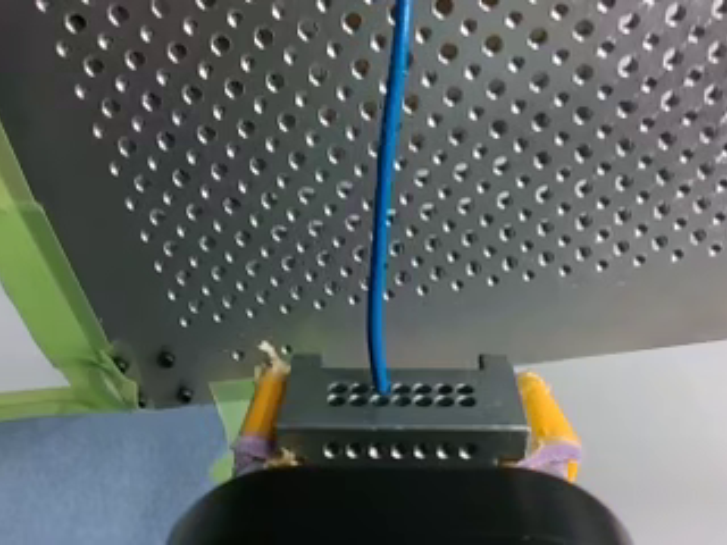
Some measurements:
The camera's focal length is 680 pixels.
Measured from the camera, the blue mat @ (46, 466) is 569 mm away.
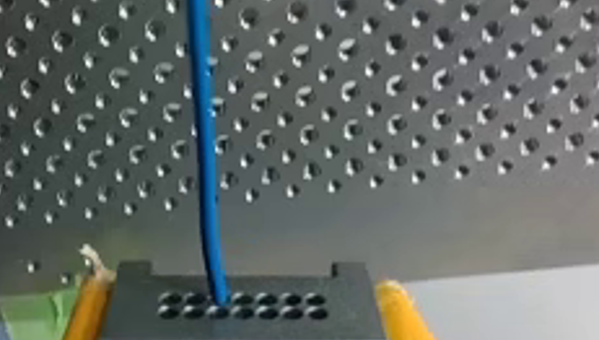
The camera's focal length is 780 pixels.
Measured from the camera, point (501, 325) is 439 mm away.
